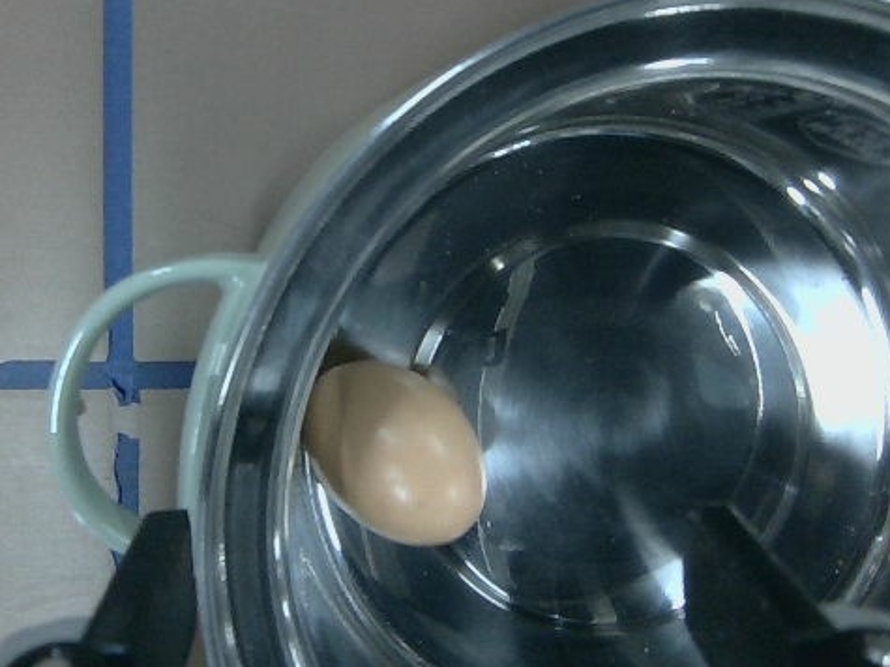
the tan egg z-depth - 237 millimeters
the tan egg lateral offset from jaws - Left 6 millimeters
